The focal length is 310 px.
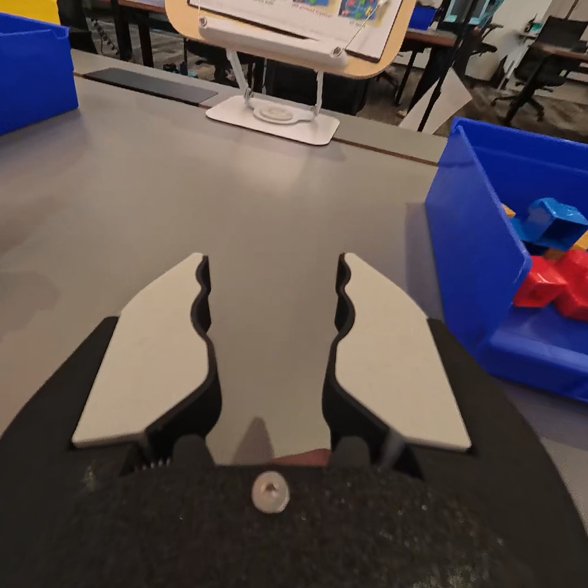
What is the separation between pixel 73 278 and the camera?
0.23 meters

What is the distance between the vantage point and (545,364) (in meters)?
0.20

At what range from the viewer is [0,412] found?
164 mm

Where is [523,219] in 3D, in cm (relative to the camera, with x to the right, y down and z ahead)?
(29.5, -9.9, 41.8)

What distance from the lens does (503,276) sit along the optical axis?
19.1cm

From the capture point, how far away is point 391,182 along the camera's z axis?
0.45 metres

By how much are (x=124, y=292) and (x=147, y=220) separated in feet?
0.32

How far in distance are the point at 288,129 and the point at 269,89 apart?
127.1 cm

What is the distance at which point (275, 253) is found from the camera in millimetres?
299

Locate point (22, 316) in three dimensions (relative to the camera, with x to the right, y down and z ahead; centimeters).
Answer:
(-19.0, 1.5, 20.4)

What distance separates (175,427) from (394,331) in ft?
0.20

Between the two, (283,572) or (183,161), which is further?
(183,161)

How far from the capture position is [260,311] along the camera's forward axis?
0.25 metres

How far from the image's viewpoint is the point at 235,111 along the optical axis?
1.800 ft

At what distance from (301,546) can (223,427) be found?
0.490ft

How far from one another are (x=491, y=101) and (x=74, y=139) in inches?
232.34

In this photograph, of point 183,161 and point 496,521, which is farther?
point 183,161

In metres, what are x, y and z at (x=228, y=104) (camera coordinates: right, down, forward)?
(-0.129, -0.365, 0.567)

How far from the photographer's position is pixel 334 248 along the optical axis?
0.32 metres
